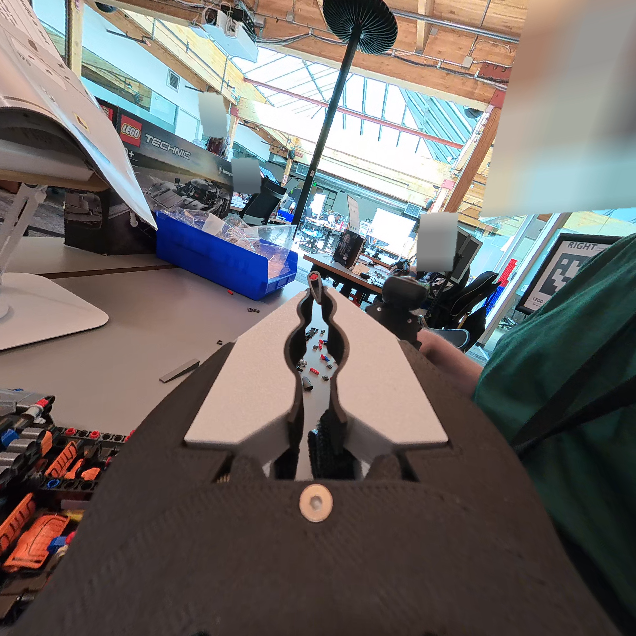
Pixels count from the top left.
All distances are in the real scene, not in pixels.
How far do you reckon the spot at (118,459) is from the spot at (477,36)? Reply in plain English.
That's roughly 498.9cm.
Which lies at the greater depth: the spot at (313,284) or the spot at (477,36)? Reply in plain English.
The spot at (477,36) is more distant.
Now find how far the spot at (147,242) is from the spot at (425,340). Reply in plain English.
approx 62.1cm
